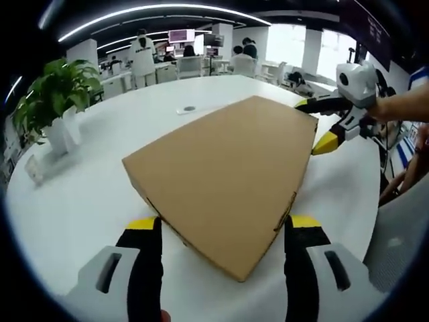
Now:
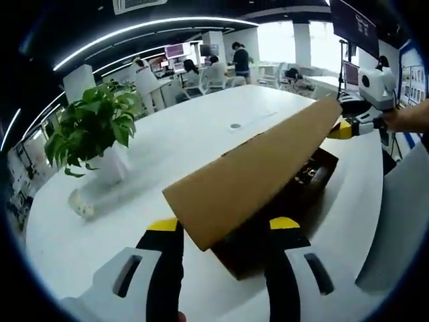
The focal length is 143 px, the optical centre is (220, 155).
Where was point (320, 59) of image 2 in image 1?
[326, 68]
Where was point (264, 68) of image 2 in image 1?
[268, 68]
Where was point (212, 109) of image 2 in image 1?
[180, 91]
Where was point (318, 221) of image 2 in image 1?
hidden
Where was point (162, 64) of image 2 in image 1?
[167, 49]
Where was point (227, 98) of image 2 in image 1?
[204, 83]
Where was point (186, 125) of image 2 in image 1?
[144, 104]
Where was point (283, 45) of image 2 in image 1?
[292, 48]
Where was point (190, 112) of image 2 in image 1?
[158, 92]
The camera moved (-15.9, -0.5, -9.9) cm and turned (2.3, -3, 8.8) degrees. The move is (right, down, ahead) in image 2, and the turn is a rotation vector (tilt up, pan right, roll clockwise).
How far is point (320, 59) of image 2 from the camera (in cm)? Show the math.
Same point in image 1: (326, 68)
Lens distortion: too large to triangulate
Depth by eye ≈ 290.5 cm
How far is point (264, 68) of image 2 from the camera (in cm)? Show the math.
Same point in image 1: (268, 68)
Lens distortion: too large to triangulate
Depth by eye ≈ 378.0 cm
